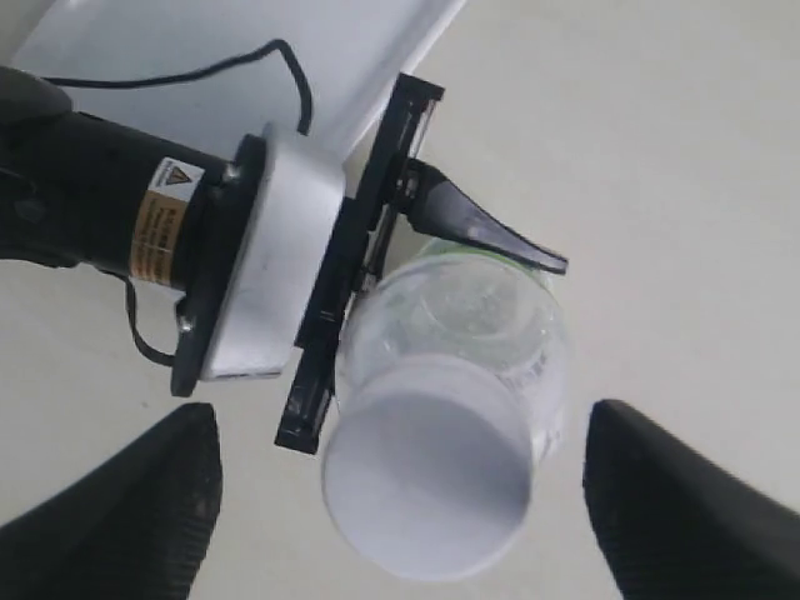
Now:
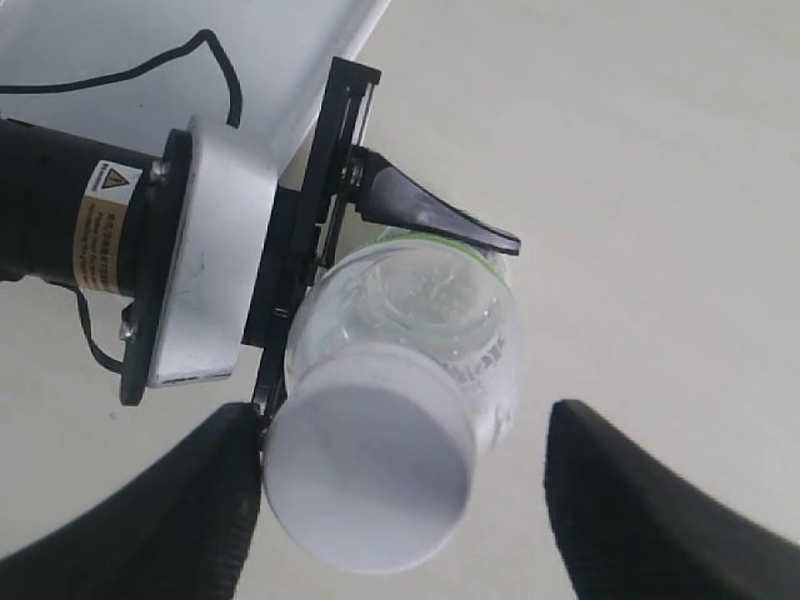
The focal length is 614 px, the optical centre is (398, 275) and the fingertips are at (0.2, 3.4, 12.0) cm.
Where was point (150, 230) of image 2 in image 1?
[217, 230]
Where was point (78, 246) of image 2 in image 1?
[137, 239]
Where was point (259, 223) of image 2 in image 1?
[323, 230]
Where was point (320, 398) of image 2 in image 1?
[383, 403]
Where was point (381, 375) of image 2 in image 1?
[447, 386]
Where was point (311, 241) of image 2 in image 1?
[361, 248]
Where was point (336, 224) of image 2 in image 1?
[387, 233]
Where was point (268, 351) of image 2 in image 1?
[307, 352]
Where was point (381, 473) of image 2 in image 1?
[439, 479]
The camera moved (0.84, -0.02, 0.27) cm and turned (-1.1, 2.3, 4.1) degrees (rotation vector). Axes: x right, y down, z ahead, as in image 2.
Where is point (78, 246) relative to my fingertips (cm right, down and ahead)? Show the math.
In image 1: (137, 239)
Lens distortion: small
With the camera's turn undone = (137, 239) rotated by (1.1, -2.3, -4.1) degrees = (105, 246)
Shift in x = 105 − 78 = 27 px
Pixels from centre = 105 − 398 = -293 px
Depth = (focal length × move right − pixels from centre × move ahead) ÷ shift = (614 × 0.84 − (-293) × 0.27) ÷ 27 = (515.76 − (-79.11)) ÷ 27 = 594.87 ÷ 27 = 22.0 cm
Right of the camera ≈ -11.3 cm
Down from the camera ≈ -1.0 cm
Offset = (right, down, depth) − fingertips = (-11.3, -1.0, 22.0) − (0.2, 3.4, 12.0) = (-11.5, -4.4, 10.0) cm
If I closed now, would that point be between the fingertips? no
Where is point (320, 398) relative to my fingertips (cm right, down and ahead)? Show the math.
In image 1: (383, 403)
Lens distortion: small
With the camera's turn undone = (383, 403) rotated by (1.1, -2.3, -4.1) degrees = (367, 393)
Shift in x = 367 − 320 = 47 px
Pixels from centre = 367 − 398 = -31 px
Depth = (focal length × move right − pixels from centre × move ahead) ÷ shift = (614 × 0.84 − (-31) × 0.27) ÷ 47 = (515.76 − (-8.37)) ÷ 47 = 524.13 ÷ 47 = 11.2 cm
Right of the camera = (x − centre x) × depth ÷ focal length = (320 − 398) × 11.2 ÷ 614 = -1.4 cm
Down from the camera = (y − centre y) × depth ÷ focal length = (398 − 275) × 11.2 ÷ 614 = 2.2 cm
Offset = (right, down, depth) − fingertips = (-1.4, 2.2, 11.2) − (0.2, 3.4, 12.0) = (-1.6, -1.2, -0.8) cm
If I closed now, would that point be between the fingertips? maybe
